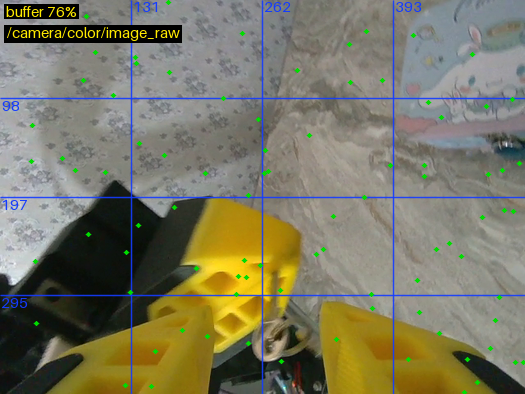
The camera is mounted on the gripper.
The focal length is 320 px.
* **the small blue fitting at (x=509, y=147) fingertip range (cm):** 29
